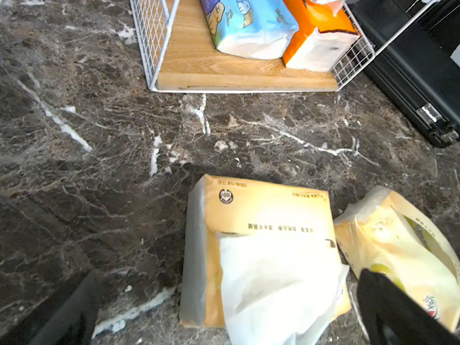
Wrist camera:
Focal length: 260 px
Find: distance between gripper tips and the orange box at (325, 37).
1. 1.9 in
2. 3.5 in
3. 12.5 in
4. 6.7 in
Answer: 3
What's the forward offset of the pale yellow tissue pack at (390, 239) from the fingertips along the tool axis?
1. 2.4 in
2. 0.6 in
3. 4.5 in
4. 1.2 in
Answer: 3
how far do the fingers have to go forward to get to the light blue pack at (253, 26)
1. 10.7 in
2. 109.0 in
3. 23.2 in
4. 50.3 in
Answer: 1
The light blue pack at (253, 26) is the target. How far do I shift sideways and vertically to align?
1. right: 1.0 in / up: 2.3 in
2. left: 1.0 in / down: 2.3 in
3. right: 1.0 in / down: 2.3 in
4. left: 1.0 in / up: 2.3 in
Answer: 1
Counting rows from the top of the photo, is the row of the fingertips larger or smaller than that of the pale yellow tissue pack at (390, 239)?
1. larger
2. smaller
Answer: 1
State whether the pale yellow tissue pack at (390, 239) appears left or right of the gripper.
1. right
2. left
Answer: 1
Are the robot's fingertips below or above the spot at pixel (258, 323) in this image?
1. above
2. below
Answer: 1
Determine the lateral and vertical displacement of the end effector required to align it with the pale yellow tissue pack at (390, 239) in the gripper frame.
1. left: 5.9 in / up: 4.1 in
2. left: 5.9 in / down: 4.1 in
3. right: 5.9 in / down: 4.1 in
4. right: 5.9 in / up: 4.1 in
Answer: 3
